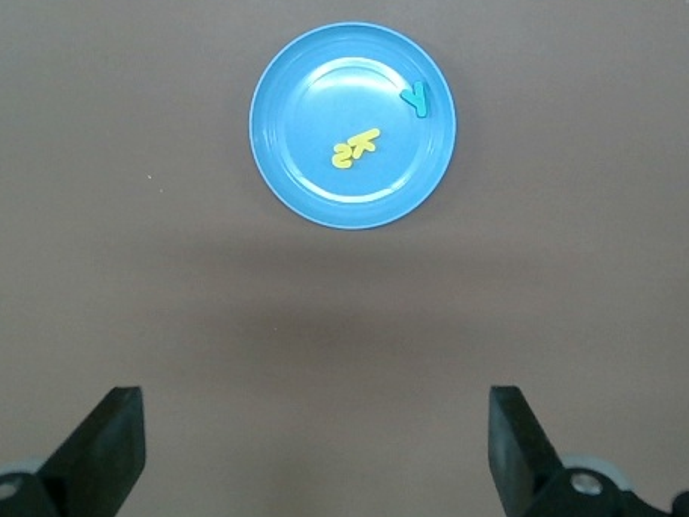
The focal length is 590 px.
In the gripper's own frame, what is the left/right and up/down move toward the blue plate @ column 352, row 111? It's 0.7 centimetres to the right and 9.1 centimetres up in the gripper's frame.
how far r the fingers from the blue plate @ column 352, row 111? The gap is 43.4 centimetres.
